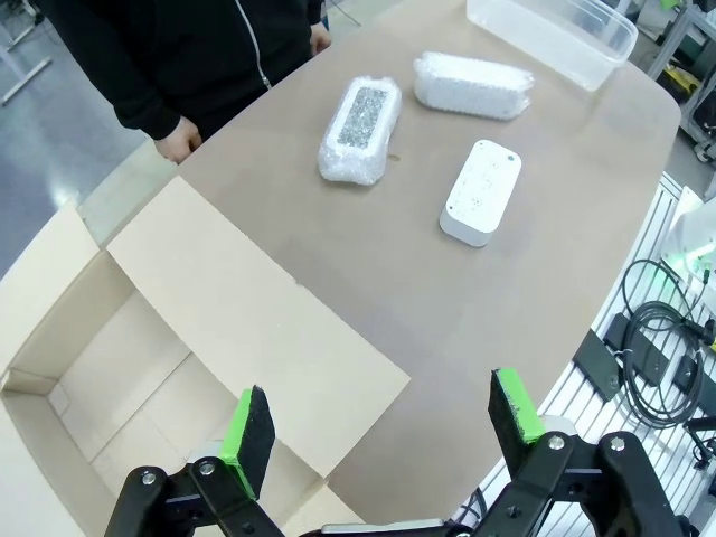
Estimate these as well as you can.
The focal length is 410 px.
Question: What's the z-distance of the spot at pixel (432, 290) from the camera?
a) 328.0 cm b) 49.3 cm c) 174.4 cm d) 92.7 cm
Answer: b

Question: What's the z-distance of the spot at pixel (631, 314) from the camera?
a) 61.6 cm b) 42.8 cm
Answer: a

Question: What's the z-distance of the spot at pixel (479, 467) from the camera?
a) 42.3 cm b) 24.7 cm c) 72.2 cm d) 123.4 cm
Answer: a

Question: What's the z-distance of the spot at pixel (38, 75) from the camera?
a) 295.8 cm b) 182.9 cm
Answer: b

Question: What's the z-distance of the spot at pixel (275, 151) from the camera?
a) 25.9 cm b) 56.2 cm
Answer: b

